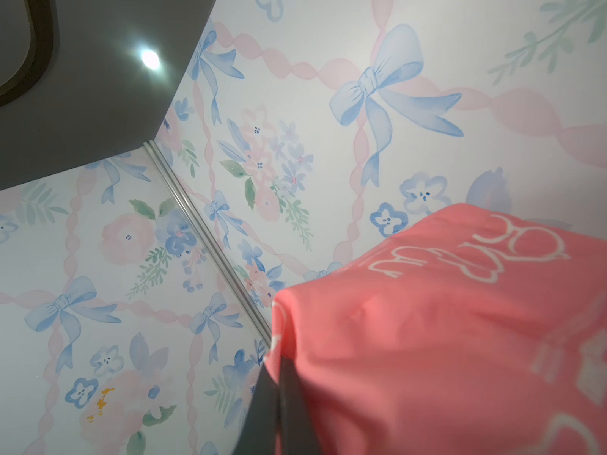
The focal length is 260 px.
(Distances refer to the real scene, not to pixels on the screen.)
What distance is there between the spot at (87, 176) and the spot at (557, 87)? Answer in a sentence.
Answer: The estimated distance from the spot at (557, 87) to the spot at (87, 176) is 955mm.
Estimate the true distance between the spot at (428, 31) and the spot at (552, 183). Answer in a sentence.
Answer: In the real scene, the spot at (428, 31) and the spot at (552, 183) are separated by 216mm, point to point.
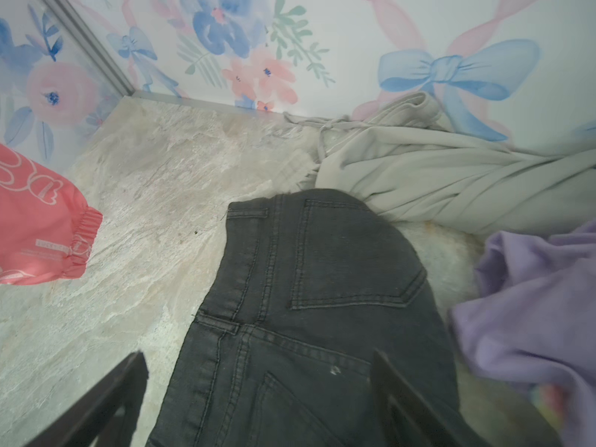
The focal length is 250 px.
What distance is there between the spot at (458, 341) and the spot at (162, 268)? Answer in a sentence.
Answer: The estimated distance from the spot at (162, 268) to the spot at (458, 341) is 354mm.
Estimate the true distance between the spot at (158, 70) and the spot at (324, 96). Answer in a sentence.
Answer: In the real scene, the spot at (158, 70) and the spot at (324, 96) are separated by 377mm, point to point.
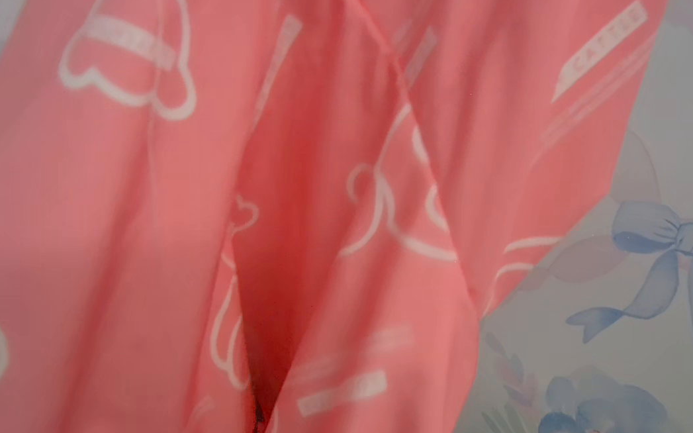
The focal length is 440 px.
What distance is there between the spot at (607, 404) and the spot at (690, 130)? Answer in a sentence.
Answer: The estimated distance from the spot at (690, 130) to the spot at (607, 404) is 276mm.
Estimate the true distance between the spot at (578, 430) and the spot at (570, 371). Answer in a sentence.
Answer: In the real scene, the spot at (578, 430) and the spot at (570, 371) are separated by 64mm, point to point.
